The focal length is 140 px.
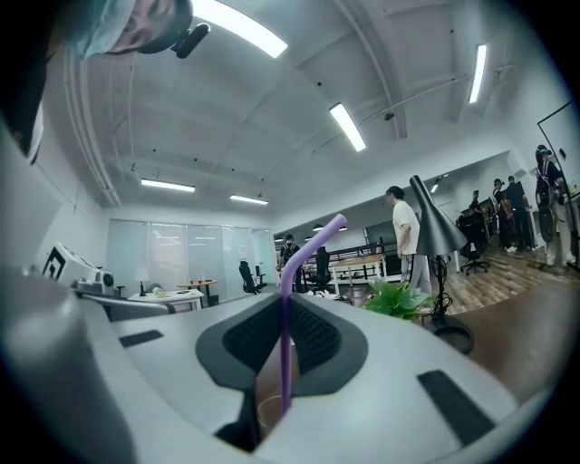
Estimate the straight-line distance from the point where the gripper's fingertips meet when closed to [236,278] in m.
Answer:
4.646

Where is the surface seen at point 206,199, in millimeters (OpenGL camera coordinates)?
(-2800, 999, -4099)

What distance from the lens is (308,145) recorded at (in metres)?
3.173

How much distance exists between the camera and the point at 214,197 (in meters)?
4.318

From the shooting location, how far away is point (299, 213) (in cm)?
484.2

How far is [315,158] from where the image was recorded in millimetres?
3662

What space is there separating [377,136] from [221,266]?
18.671 feet

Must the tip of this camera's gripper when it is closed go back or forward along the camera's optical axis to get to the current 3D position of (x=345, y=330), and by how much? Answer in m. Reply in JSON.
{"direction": "back", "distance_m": 0.054}

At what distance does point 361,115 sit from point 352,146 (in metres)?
1.014

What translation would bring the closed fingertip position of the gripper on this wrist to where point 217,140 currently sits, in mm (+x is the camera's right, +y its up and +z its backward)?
(-1635, 2052, -2440)

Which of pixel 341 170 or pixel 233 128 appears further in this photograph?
pixel 341 170

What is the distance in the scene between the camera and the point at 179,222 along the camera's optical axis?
3.365 metres

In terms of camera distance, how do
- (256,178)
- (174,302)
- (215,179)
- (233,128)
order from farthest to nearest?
(256,178) > (215,179) > (233,128) > (174,302)

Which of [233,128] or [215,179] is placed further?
[215,179]

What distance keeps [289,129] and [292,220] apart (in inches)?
121.46

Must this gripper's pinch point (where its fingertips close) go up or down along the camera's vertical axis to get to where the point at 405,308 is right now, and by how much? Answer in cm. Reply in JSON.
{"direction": "down", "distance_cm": 15.5}

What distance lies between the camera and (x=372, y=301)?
33.9 cm

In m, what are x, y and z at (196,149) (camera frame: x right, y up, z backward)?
(-2.222, 1.890, -2.594)

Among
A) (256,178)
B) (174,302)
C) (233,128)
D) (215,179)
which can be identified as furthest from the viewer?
(256,178)

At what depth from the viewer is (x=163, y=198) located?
3.170 m

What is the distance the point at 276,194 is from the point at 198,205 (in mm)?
2875

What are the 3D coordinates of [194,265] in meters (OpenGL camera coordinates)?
(-2.707, -1.001, -3.350)

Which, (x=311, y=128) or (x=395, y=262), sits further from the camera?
(x=395, y=262)

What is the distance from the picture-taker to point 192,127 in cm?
201.7

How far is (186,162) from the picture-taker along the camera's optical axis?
2823mm

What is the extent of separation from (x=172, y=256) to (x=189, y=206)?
162.0cm

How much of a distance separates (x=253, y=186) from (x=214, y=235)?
206.0 cm
